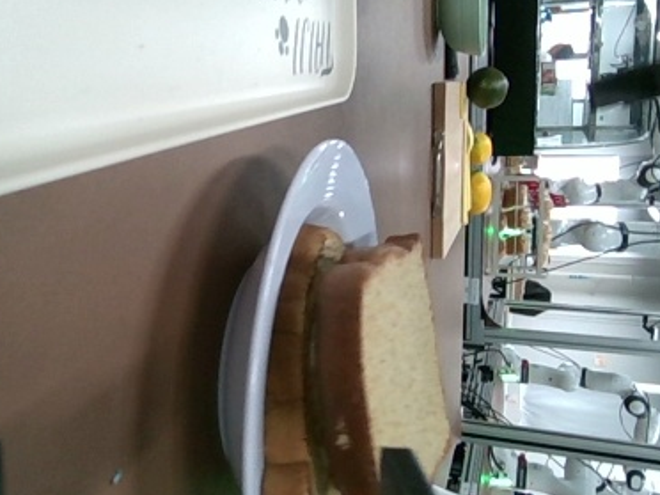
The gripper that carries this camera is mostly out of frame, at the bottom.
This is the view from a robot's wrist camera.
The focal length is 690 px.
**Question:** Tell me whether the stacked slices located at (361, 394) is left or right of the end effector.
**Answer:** right

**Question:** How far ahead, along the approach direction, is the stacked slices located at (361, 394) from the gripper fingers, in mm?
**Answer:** 87 mm

